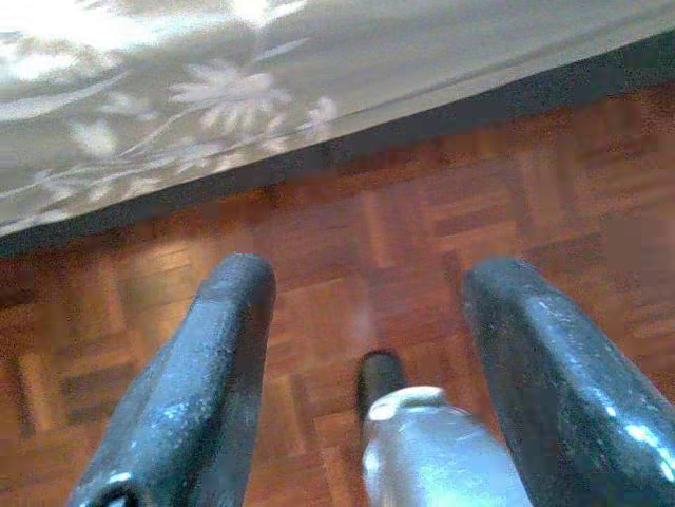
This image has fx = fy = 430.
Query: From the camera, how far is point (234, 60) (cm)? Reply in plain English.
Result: Relative to the camera, point (234, 60) sits at a depth of 31.0 cm.
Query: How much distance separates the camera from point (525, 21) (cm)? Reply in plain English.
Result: From where the picture was taken, point (525, 21) is about 34.1 cm away.
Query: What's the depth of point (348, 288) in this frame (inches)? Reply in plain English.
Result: Point (348, 288) lies at roughly 25.9 in from the camera.
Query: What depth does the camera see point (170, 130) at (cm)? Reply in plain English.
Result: The z-distance from the camera to point (170, 130) is 37.1 cm.
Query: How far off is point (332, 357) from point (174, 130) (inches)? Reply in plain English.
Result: Point (174, 130) and point (332, 357) sit about 16.4 in from each other.
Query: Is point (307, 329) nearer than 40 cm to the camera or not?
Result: nope
